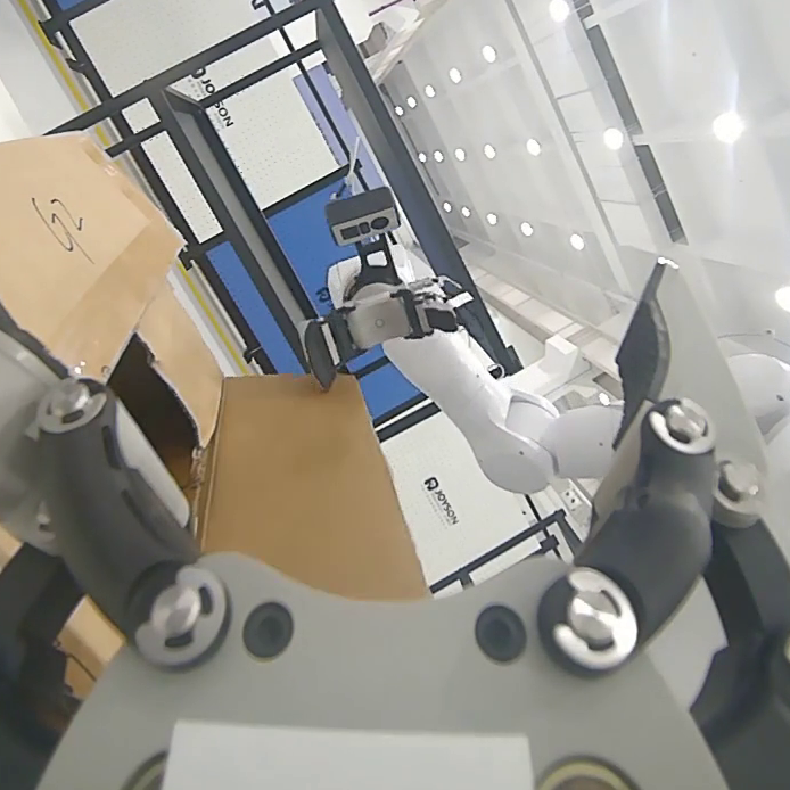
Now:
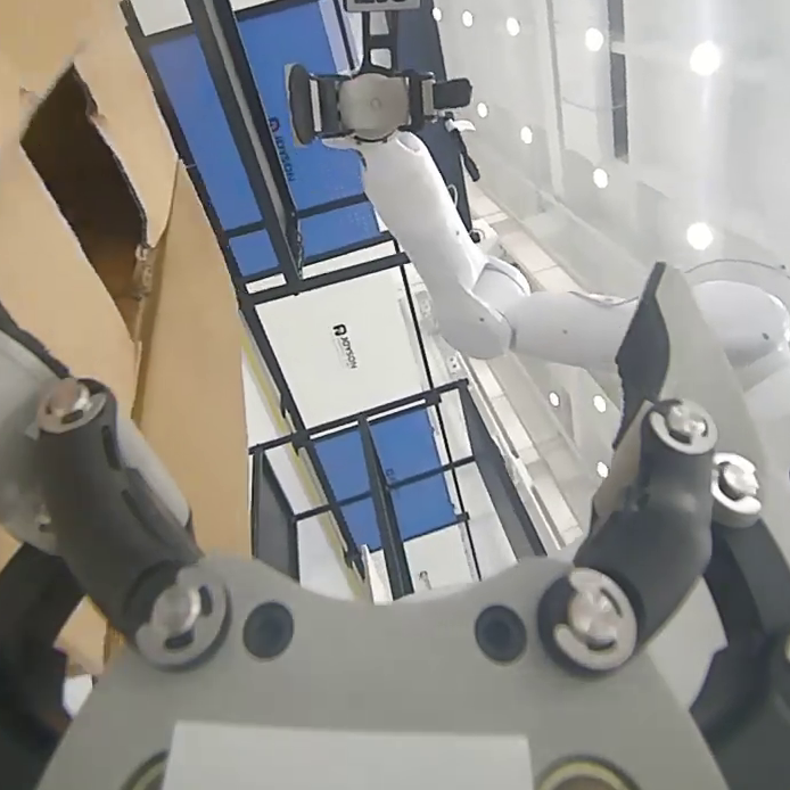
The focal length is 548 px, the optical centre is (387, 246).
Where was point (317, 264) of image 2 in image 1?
[397, 416]
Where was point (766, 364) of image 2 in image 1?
[781, 425]
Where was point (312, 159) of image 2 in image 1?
hidden
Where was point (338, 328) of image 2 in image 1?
[429, 482]
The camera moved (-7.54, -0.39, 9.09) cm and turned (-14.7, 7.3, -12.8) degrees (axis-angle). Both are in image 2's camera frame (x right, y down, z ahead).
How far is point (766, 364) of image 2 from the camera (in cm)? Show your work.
Same point in image 1: (781, 425)
Lens distortion: too large to triangulate
Depth by eye: about 50.0 cm
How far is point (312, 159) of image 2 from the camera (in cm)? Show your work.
Same point in image 1: hidden, so can't triangulate
Depth by eye: about 324.1 cm
